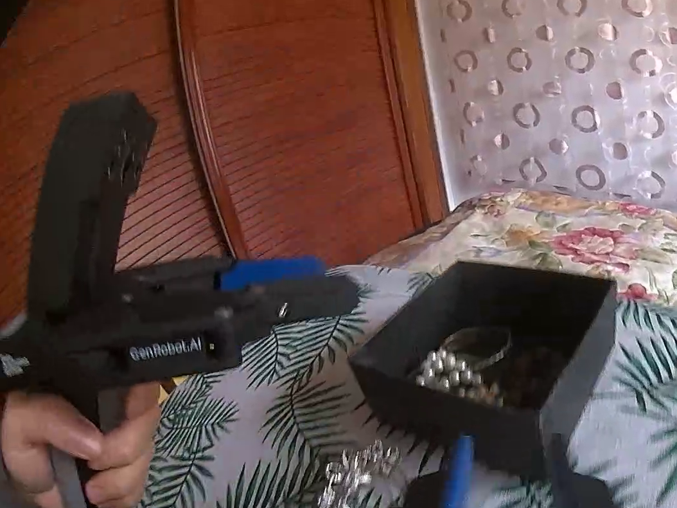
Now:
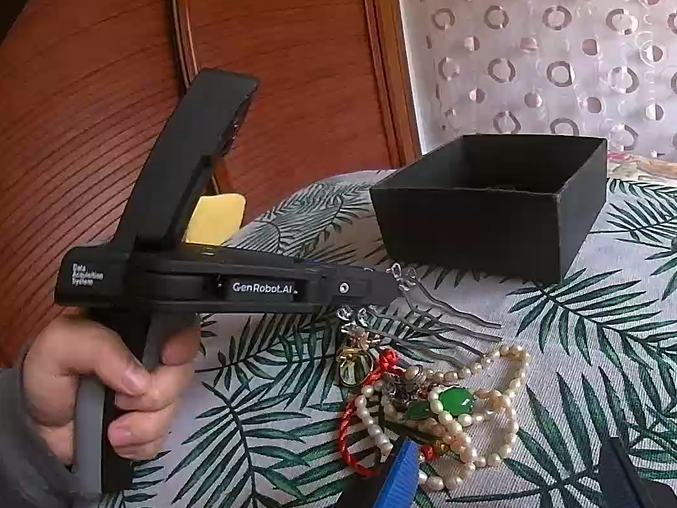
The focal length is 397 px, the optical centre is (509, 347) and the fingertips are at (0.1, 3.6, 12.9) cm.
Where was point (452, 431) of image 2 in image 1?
out of view
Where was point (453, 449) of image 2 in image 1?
out of view
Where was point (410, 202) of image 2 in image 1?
[388, 386]
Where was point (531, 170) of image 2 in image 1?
[530, 317]
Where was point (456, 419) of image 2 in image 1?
out of view
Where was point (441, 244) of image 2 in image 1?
[424, 424]
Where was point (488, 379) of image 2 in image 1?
out of view
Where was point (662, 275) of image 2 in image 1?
[662, 468]
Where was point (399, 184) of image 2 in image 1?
[382, 360]
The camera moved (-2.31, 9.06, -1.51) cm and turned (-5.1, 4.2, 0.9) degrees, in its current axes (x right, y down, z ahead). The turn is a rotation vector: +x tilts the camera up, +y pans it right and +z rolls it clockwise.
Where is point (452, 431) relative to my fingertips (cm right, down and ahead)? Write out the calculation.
In image 1: out of view, so can't triangulate
Estimated depth ~ 14.7 cm
Right of the camera = (x - centre x) * depth / focal length = (452 - 509) * 14.7 / 397 = -2.1 cm
Down from the camera = (y - centre y) * depth / focal length = (431 - 347) * 14.7 / 397 = 3.1 cm
Offset = (right, down, depth) - fingertips = (-2.1, 3.1, 14.7) - (0.1, 3.6, 12.9) = (-2.2, -0.5, 1.8) cm
Between the fingers? no
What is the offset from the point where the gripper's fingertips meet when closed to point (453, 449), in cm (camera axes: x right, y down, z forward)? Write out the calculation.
In image 1: out of view, so can't triangulate
Estimated depth ~ 14.7 cm
Right of the camera = (x - centre x) * depth / focal length = (453 - 509) * 14.7 / 397 = -2.1 cm
Down from the camera = (y - centre y) * depth / focal length = (449 - 347) * 14.7 / 397 = 3.8 cm
Offset = (right, down, depth) - fingertips = (-2.1, 3.8, 14.7) - (0.1, 3.6, 12.9) = (-2.2, 0.2, 1.8) cm
Between the fingers? no
